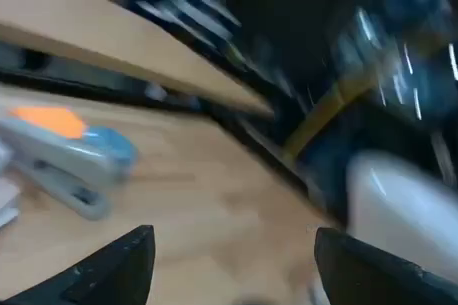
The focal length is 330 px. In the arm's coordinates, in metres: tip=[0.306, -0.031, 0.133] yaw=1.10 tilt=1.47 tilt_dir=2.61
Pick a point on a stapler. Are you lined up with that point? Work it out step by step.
Stapler: at (59, 165)
Spot straight below the gripper: below the image
Error right in the image ≈ -0.094 m
Error up in the image ≈ 0.176 m
Image right, in the arm's axes = (cos(yaw), sin(yaw)) = (cos(1.10), sin(1.10)) = (0.454, 0.891)
Image up, in the arm's axes = (-sin(yaw), cos(yaw)) = (-0.891, 0.454)
Move = error right * image right + error up * image up = -0.094 * (0.454, 0.891) + 0.176 * (-0.891, 0.454) = (-0.199, -0.004) m
New position = tip + move = (0.306, -0.031) + (-0.199, -0.004) = (0.107, -0.035) m
Length of the move = sqrt((-0.199)^2 + (-0.004)^2) = 0.199 m
Lined up (within 0.02 m)? 0.199 >= 0.02, so no
